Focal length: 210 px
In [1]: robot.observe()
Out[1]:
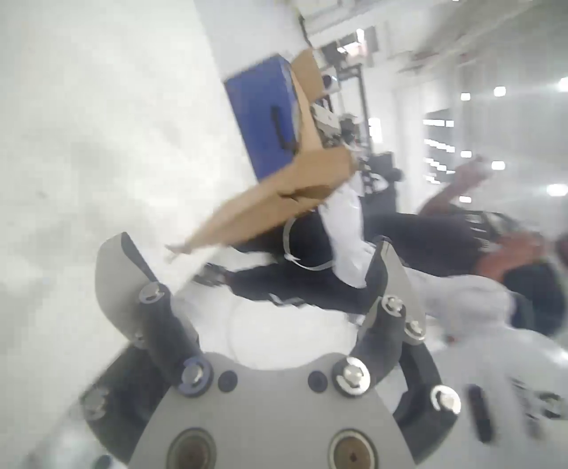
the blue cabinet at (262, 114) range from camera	674 millimetres
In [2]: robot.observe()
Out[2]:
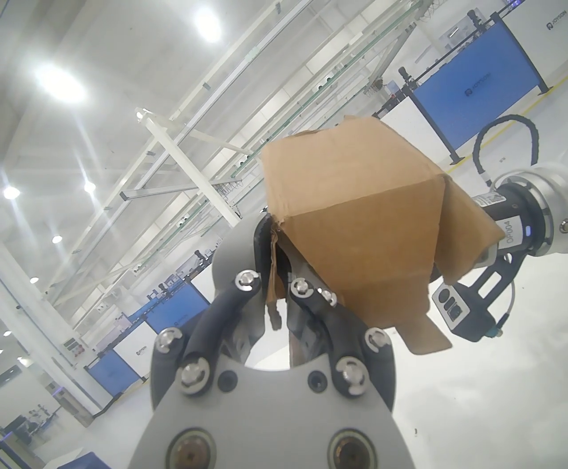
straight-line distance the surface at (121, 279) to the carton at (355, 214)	7654 millimetres
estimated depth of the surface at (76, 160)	3831 millimetres
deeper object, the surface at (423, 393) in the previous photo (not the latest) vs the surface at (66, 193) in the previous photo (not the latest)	the surface at (66, 193) in the previous photo (not the latest)
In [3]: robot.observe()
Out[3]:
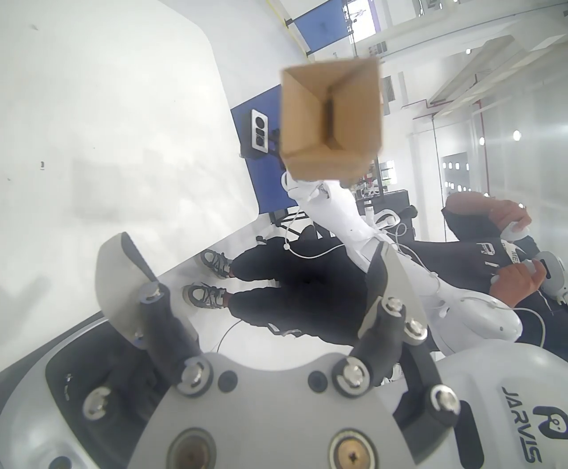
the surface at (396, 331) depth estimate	71 millimetres
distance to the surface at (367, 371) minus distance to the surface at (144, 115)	-344 millimetres
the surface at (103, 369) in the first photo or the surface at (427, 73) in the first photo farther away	the surface at (427, 73) in the first photo
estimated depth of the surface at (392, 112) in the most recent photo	6290 millimetres
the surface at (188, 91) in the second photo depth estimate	4310 millimetres
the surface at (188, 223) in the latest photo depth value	463 millimetres
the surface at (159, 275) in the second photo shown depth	6175 millimetres
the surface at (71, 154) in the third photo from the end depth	248 millimetres
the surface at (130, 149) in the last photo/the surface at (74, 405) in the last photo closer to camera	the surface at (130, 149) in the last photo
